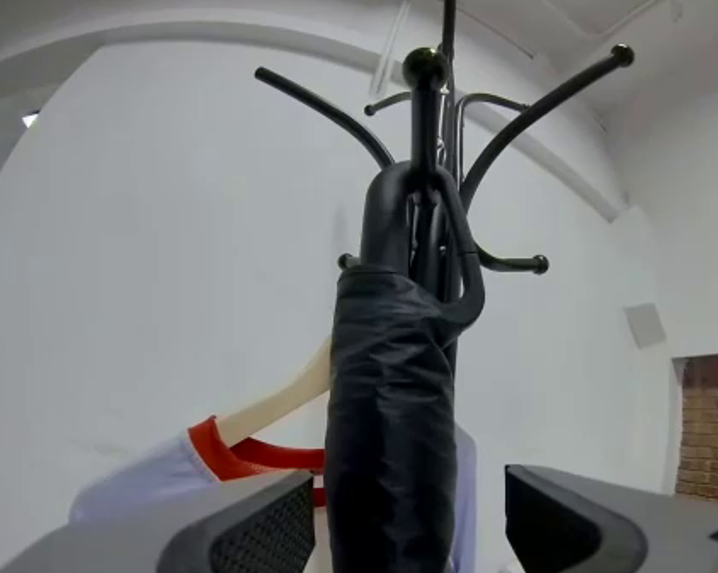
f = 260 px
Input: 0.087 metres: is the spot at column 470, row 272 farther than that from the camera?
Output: yes
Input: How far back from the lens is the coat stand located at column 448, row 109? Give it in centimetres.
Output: approx. 24.1 centimetres
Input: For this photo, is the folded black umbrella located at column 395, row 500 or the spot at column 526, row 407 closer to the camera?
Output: the folded black umbrella located at column 395, row 500
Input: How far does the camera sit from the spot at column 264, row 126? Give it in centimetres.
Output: approx. 60.8 centimetres
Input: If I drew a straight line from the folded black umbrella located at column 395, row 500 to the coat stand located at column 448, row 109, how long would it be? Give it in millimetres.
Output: approx. 327 millimetres
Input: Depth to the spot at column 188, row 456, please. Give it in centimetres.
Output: approx. 13.3 centimetres
